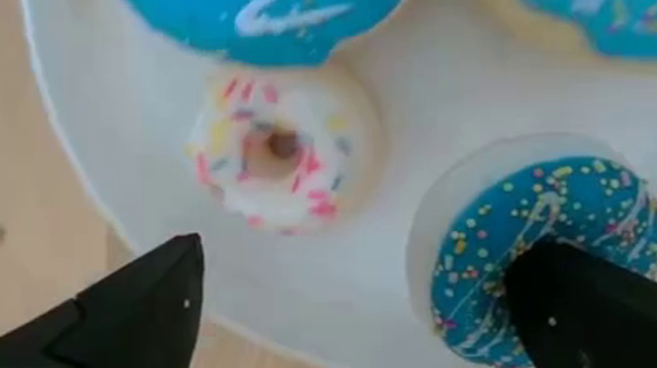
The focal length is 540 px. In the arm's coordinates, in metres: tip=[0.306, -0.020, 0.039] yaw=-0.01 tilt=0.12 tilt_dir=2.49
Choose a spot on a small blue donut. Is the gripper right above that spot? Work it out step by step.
Small blue donut: at (580, 200)
Spot straight below the gripper: (349, 207)
Gap right in the image ≈ 0.039 m
Gap up in the image ≈ 0.015 m
Image right, in the arm's axes = (cos(yaw), sin(yaw)) = (cos(-0.01), sin(-0.01)) = (1.000, -0.010)
Image up, in the arm's axes = (-sin(yaw), cos(yaw)) = (0.010, 1.000)
Move = gap right × image right + gap up × image up = 0.039 × (1.000, -0.010) + 0.015 × (0.010, 1.000) = (0.039, 0.015) m
New position = tip + move = (0.306, -0.020) + (0.039, 0.015) = (0.345, -0.005) m
Distance to move = √(0.039² + 0.015²) = 0.042 m
Lined up (within 0.02 m)? 0.042 ≥ 0.02, so no
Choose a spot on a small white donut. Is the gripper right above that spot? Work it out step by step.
Small white donut: at (286, 142)
Spot straight below the gripper: (349, 207)
Gap right in the image ≈ -0.016 m
Gap up in the image ≈ 0.015 m
Image right, in the arm's axes = (cos(yaw), sin(yaw)) = (cos(-0.01), sin(-0.01)) = (1.000, -0.010)
Image up, in the arm's axes = (-sin(yaw), cos(yaw)) = (0.010, 1.000)
Move = gap right × image right + gap up × image up = -0.016 × (1.000, -0.010) + 0.015 × (0.010, 1.000) = (-0.016, 0.015) m
New position = tip + move = (0.306, -0.020) + (-0.016, 0.015) = (0.290, -0.005) m
Distance to move = √((-0.016)² + 0.015²) = 0.022 m
Lined up (within 0.02 m)? 0.022 ≥ 0.02, so no
